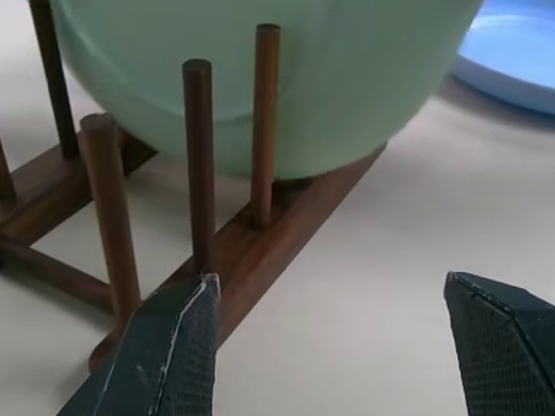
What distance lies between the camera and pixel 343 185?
272 mm

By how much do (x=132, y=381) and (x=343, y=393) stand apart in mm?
130

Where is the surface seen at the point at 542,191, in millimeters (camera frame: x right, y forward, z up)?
(136, 296, 8)

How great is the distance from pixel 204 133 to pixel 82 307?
90mm

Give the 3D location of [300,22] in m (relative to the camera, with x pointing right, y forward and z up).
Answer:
(0.007, 0.184, 0.058)

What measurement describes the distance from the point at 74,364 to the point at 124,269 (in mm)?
58

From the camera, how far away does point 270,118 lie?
19.8 cm

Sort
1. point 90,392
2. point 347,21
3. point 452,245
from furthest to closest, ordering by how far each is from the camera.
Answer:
1. point 452,245
2. point 347,21
3. point 90,392

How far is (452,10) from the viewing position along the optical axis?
0.586ft

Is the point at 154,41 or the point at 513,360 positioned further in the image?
the point at 154,41

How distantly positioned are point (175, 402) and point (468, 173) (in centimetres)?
26.4

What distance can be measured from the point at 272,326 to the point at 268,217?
0.138 feet

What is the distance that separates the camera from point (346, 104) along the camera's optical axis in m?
0.199

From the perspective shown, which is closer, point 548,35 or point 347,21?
point 347,21

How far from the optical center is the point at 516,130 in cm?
34.9

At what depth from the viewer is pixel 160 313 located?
8.0cm

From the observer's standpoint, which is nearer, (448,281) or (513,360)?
(513,360)

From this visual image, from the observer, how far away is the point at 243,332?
20.5 cm

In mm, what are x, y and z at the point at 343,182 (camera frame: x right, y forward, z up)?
(31, 271, 12)

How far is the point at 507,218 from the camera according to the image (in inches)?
10.76

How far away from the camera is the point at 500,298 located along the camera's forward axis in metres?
0.082

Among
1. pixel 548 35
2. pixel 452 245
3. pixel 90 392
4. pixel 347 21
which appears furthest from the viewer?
pixel 548 35

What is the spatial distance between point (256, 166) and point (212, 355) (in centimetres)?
11.9
